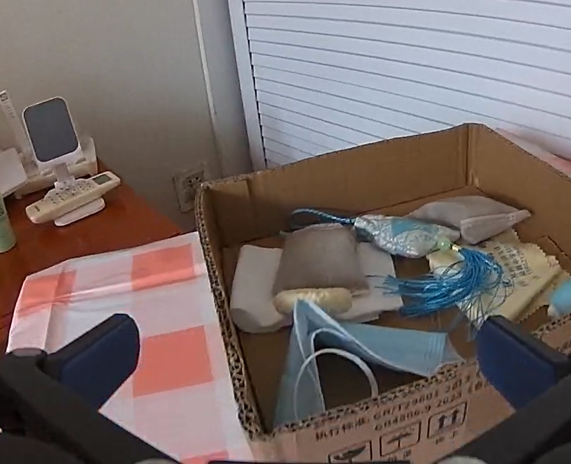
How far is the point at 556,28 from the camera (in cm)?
46.9

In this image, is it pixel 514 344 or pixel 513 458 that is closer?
pixel 513 458

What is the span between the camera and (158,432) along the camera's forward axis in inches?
11.64

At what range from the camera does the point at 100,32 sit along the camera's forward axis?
2.763 ft

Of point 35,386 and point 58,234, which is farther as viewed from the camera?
point 58,234

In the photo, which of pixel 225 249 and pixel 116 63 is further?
pixel 116 63

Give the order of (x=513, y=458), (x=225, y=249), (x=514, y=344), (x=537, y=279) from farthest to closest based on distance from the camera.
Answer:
(x=225, y=249) → (x=537, y=279) → (x=514, y=344) → (x=513, y=458)

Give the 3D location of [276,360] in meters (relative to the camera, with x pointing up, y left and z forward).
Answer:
(-0.079, 0.006, 0.311)

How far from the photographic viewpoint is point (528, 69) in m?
0.523

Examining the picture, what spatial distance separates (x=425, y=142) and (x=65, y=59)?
67.9 centimetres

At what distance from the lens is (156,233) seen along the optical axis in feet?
1.995

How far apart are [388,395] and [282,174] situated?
0.805ft

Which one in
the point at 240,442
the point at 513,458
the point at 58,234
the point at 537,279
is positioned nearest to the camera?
the point at 513,458

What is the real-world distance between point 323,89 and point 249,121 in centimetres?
26.7

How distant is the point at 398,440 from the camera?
221 millimetres

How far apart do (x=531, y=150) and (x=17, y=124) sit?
2.393 feet

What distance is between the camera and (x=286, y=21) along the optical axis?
0.831 metres

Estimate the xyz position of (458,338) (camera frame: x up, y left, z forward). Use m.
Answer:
(-0.066, -0.104, 0.299)

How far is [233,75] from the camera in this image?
1015 millimetres

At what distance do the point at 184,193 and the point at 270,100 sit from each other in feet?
0.900

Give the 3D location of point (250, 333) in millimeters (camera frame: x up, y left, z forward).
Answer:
(-66, 23, 334)

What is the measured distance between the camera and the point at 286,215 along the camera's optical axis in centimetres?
43.3

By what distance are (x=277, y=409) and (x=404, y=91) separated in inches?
21.59
